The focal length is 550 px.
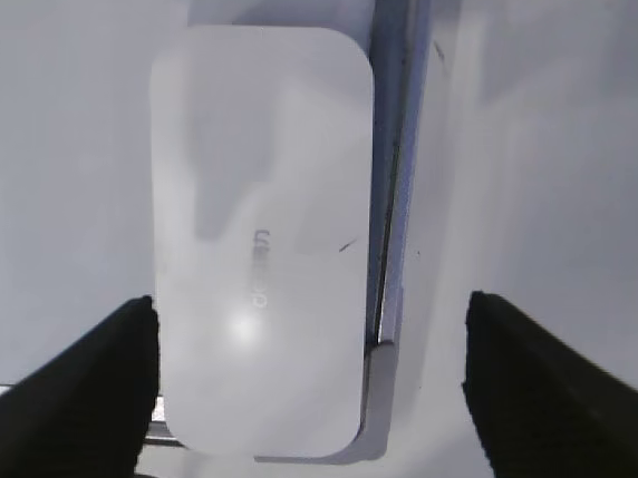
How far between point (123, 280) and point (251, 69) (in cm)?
9.1

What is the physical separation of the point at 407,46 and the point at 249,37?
0.052 m

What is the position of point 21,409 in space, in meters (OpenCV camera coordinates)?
(-0.040, 0.023, 0.075)

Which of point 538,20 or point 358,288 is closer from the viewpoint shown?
point 358,288

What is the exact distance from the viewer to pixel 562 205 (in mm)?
197

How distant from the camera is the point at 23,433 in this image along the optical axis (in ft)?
0.229

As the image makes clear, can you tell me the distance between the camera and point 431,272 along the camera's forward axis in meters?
0.204

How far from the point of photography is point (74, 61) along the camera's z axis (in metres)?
0.174

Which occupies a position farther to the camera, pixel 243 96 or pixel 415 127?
pixel 415 127

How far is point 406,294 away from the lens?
20.6 cm

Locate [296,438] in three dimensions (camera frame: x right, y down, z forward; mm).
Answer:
(-7, 63, 177)

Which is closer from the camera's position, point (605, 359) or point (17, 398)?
point (17, 398)

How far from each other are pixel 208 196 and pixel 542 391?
0.100 m

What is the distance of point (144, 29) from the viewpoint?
6.73 inches

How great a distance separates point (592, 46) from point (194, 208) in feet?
0.462

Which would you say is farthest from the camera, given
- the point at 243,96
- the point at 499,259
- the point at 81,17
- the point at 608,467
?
the point at 499,259

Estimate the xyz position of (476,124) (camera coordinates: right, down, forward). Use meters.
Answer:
(0.055, -0.040, 0.188)

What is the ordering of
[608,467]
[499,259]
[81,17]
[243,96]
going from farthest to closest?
[499,259], [81,17], [243,96], [608,467]

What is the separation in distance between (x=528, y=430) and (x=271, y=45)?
0.371ft

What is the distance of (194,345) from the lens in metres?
0.165

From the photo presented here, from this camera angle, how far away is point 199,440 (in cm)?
17.8

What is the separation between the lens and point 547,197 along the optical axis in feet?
0.642

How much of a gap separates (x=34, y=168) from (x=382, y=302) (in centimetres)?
12.6
